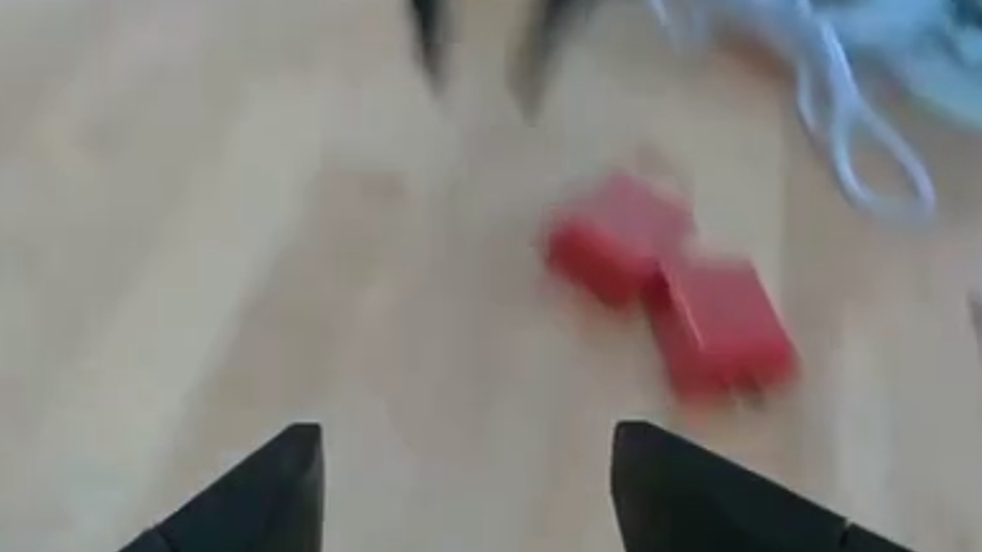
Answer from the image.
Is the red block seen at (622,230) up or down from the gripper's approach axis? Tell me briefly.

You'd move down.

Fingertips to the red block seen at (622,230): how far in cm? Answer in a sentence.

The red block seen at (622,230) is located 28.3 centimeters from the end effector's fingertips.

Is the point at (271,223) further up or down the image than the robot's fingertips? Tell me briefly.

The point at (271,223) is further up in the image.

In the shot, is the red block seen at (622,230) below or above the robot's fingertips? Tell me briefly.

The red block seen at (622,230) appears above the robot's fingertips in the shot.

